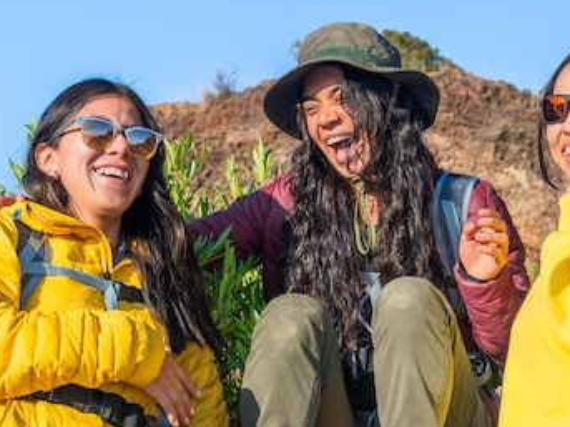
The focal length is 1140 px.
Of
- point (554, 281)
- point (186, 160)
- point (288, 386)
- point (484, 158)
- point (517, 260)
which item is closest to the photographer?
point (554, 281)

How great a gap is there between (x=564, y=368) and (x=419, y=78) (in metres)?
1.69

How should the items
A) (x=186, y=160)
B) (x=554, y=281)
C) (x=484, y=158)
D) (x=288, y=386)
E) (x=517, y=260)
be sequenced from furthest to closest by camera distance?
(x=484, y=158) → (x=186, y=160) → (x=517, y=260) → (x=288, y=386) → (x=554, y=281)

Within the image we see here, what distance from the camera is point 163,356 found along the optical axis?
123 inches

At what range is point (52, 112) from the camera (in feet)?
12.1

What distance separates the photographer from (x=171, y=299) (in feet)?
11.6

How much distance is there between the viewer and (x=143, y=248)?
364 centimetres

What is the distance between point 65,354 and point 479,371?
155cm

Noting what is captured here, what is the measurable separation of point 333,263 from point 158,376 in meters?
0.95

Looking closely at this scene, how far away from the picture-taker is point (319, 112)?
13.7 feet

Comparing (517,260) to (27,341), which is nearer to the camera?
(27,341)

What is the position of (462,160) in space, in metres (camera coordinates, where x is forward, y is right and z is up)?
(10.77, 1.69, 0.51)

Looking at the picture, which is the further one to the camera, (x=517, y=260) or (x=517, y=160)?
(x=517, y=160)

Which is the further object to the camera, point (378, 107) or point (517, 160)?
point (517, 160)

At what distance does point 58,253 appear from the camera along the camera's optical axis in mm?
3279

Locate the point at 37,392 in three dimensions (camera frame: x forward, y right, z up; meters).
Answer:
(3.02, -0.65, -0.47)

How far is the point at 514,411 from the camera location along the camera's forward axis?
2.87 m

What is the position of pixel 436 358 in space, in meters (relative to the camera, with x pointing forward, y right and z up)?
(3.25, 0.43, -0.41)

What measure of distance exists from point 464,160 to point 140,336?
8.03m

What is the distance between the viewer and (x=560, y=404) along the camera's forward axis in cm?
270

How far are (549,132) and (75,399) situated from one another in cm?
151

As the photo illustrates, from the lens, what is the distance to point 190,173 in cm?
503

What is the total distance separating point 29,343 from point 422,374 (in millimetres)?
1089
